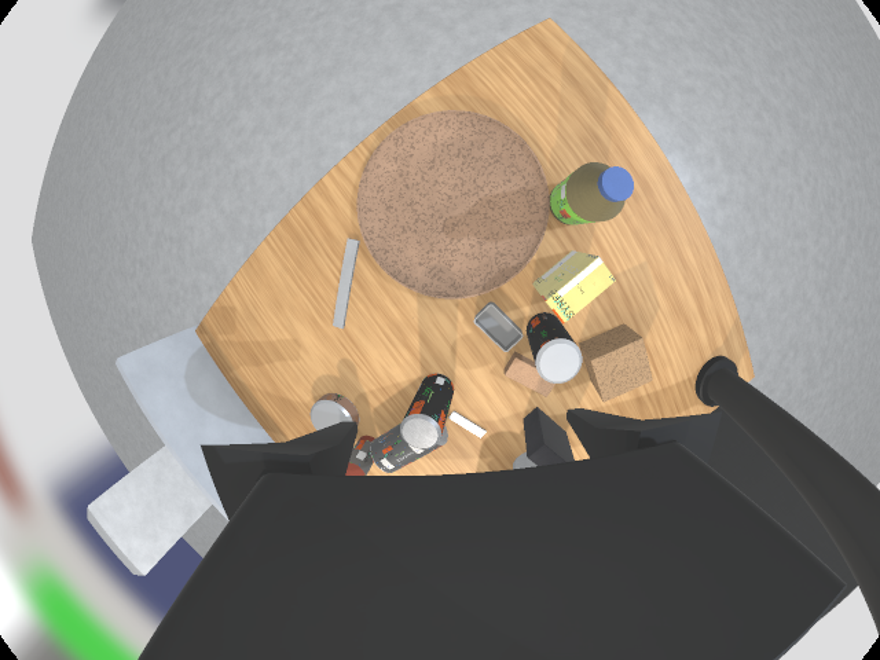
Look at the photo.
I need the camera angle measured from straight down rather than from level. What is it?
19 degrees
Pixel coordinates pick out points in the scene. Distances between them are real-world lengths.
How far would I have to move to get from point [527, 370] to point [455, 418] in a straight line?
5.8 inches
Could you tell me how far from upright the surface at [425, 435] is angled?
90 degrees
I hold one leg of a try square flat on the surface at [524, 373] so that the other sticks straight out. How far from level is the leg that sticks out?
89 degrees
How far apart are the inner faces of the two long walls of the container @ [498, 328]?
1.3 inches
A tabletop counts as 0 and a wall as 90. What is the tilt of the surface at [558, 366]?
0 degrees
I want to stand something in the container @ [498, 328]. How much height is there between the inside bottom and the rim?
0.8 inches
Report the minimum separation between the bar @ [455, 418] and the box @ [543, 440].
2.5 inches
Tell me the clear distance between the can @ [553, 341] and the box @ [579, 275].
0.6 inches
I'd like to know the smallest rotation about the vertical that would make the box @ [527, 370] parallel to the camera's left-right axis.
26 degrees
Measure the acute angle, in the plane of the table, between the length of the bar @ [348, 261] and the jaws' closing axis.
74 degrees
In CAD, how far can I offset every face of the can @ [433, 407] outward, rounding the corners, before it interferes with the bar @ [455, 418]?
0.8 inches
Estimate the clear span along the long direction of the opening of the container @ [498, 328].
2.5 inches
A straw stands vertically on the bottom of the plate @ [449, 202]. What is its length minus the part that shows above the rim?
0.7 inches
